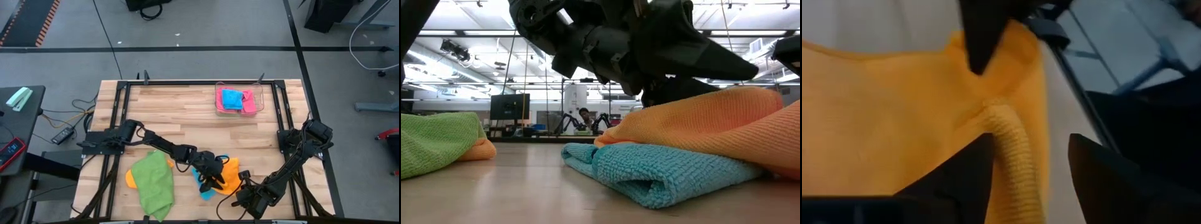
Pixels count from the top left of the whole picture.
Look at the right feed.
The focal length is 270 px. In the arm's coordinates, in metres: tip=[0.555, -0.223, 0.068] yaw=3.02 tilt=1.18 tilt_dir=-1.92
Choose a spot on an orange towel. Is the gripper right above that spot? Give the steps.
Orange towel: at (871, 116)
Where the gripper would land: (1026, 158)
Error right in the image ≈ -0.068 m
Error up in the image ≈ 0.031 m
Image right, in the arm's axes = (cos(yaw), sin(yaw)) = (cos(3.02), sin(3.02)) = (-0.993, 0.121)
Image up, in the arm's axes = (-sin(yaw), cos(yaw)) = (-0.121, -0.993)
Move = error right × image right + error up × image up = -0.068 × (-0.993, 0.121) + 0.031 × (-0.121, -0.993) = (0.064, -0.039) m
New position = tip + move = (0.555, -0.223) + (0.064, -0.039) = (0.619, -0.262) m
Distance to move = √(0.064² + (-0.039)²) = 0.075 m
Lined up (within 0.02 m)? 0.075 ≥ 0.02, so no
